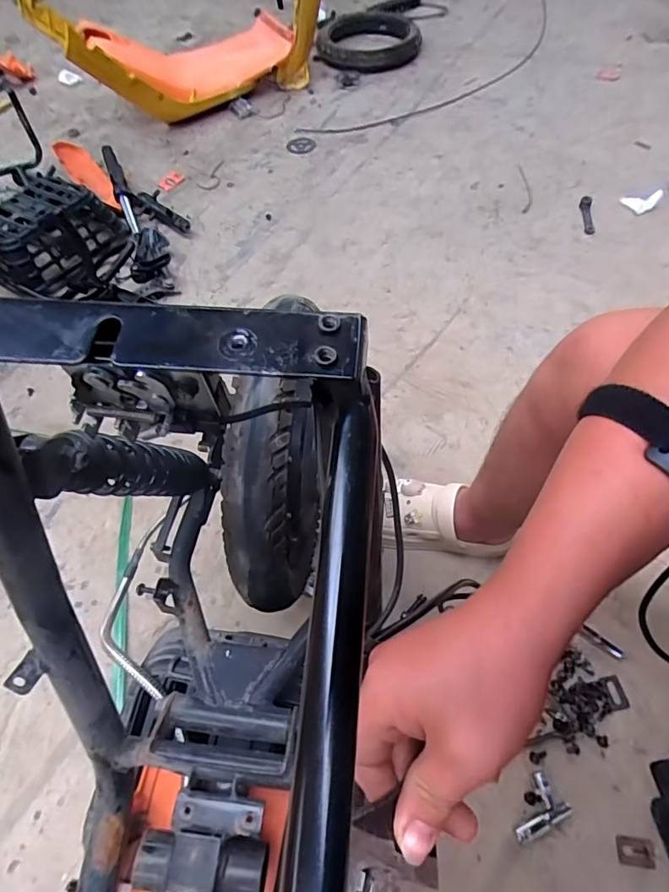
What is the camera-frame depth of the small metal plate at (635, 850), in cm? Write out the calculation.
Edge pixels: (616, 852), (655, 852)
Real span across the line of sight ≈ 4.7 cm
Apparent span = 655 - 616 = 39 px
Focal length ≈ 500 px
Depth = focal length * real span / apparent span = 500 * 4.7 / 39 = 60.3 cm
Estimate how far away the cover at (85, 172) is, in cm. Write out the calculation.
Edge pixels: (58, 141), (119, 211)
Real span across the line of sight ≈ 26.1 cm
Apparent span = sqrt((119 - 58)^2 + (211 - 141)^2) = 93 px
Depth = focal length * real span / apparent span = 500 * 26.1 / 93 = 140.3 cm
